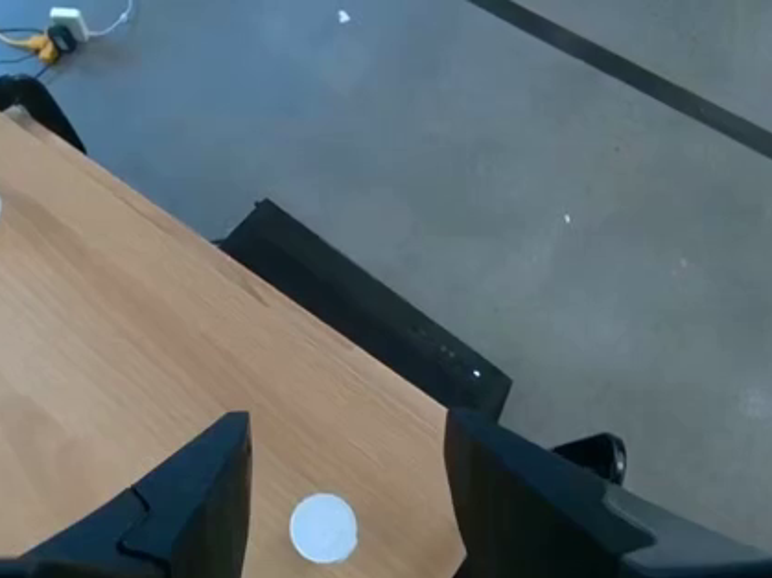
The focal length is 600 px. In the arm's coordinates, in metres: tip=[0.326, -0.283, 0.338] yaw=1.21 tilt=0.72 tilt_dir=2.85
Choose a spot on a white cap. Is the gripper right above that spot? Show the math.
White cap: at (323, 527)
Where the gripper would land: (347, 500)
Gap right in the picture ≈ -0.010 m
Gap up in the picture ≈ -0.010 m
Picture right, in the arm's axes = (cos(yaw), sin(yaw)) = (cos(1.21), sin(1.21)) = (0.353, 0.936)
Picture up, in the arm's axes = (-sin(yaw), cos(yaw)) = (-0.936, 0.353)
Move = gap right * picture right + gap up * picture up = -0.010 * (0.353, 0.936) + (-0.010) * (-0.936, 0.353) = (0.006, -0.013) m
Target = tip + move = (0.326, -0.283) + (0.006, -0.013) = (0.332, -0.296) m
Distance to move = sqrt(0.006^2 + (-0.013)^2) = 0.014 m
Lined up (within 0.02 m)? 0.014 < 0.02, so yes
